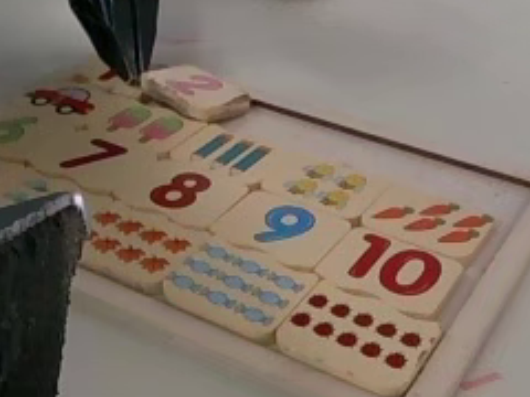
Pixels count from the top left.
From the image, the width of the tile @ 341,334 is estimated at 36 millimetres.
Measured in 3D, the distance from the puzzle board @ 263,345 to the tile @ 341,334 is 20 millimetres.
